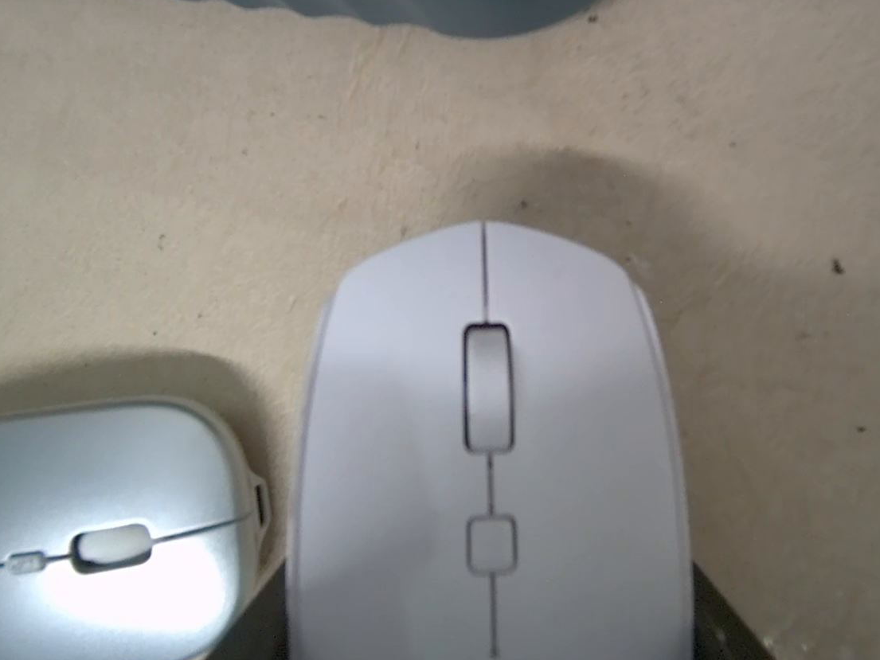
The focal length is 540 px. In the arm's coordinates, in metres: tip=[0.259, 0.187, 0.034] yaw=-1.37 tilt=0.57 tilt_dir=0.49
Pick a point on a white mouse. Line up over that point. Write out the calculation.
White mouse: at (490, 443)
Going straight down, the gripper lands at: (496, 592)
Gap right in the picture ≈ 0.004 m
Gap up in the picture ≈ 0.030 m
Picture right, in the arm's axes = (cos(yaw), sin(yaw)) = (cos(-1.37), sin(-1.37)) = (0.199, -0.980)
Picture up, in the arm's axes = (-sin(yaw), cos(yaw)) = (0.980, 0.199)
Move = gap right × picture right + gap up × picture up = 0.004 × (0.199, -0.980) + 0.030 × (0.980, 0.199) = (0.030, 0.002) m
New position = tip + move = (0.259, 0.187) + (0.030, 0.002) = (0.289, 0.189) m
Length of the move = √(0.030² + 0.002²) = 0.030 m
Lined up before moving (within 0.02 m)? 0.030 ≥ 0.02, so no
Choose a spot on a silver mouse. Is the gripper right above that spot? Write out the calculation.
Silver mouse: at (60, 541)
Going straight down, the gripper lands at: (496, 592)
Gap right in the picture ≈ -0.096 m
Gap up in the picture ≈ 0.000 m
Picture right, in the arm's axes = (cos(yaw), sin(yaw)) = (cos(-1.37), sin(-1.37)) = (0.199, -0.980)
Picture up, in the arm's axes = (-sin(yaw), cos(yaw)) = (0.980, 0.199)
Move = gap right × picture right + gap up × picture up = -0.096 × (0.199, -0.980) + 0.000 × (0.980, 0.199) = (-0.019, 0.094) m
New position = tip + move = (0.259, 0.187) + (-0.019, 0.094) = (0.240, 0.281) m
Length of the move = √((-0.019)² + 0.094²) = 0.096 m
Lined up (within 0.02 m)? 0.096 ≥ 0.02, so no
